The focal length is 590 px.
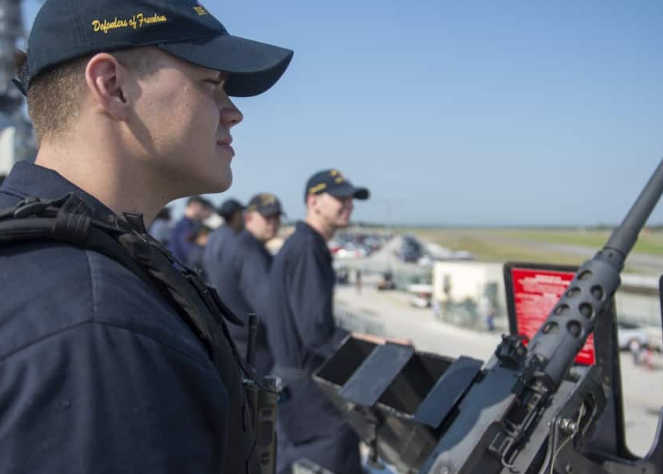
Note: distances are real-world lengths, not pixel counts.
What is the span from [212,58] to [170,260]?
1.53 ft

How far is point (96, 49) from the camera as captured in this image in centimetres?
121

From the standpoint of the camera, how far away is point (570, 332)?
78.2 inches

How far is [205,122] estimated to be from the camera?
4.36 feet

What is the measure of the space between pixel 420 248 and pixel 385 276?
120ft

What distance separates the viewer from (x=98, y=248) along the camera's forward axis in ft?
3.50

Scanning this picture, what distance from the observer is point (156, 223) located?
11.7 meters

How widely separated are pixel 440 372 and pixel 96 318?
6.55ft

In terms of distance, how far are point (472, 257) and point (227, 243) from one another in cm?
4809

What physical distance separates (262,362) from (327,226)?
129 centimetres

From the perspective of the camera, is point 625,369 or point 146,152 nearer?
point 146,152

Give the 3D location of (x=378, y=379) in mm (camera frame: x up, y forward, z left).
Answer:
(-626, 2580, -205)

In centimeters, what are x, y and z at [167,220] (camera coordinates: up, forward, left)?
(34, 1259, 346)

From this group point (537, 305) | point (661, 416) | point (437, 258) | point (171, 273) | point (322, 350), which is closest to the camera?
point (171, 273)

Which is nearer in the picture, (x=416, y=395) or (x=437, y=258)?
(x=416, y=395)

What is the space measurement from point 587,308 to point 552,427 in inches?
17.9

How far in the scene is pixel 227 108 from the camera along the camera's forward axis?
4.79ft

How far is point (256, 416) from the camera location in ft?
4.99

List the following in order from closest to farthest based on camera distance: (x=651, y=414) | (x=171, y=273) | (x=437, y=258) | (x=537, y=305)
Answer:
(x=171, y=273)
(x=537, y=305)
(x=651, y=414)
(x=437, y=258)

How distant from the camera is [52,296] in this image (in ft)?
3.07

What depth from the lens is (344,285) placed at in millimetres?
40100

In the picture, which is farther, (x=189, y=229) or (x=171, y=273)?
(x=189, y=229)

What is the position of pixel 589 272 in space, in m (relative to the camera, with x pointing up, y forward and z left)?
(-0.13, 2.09, -0.93)
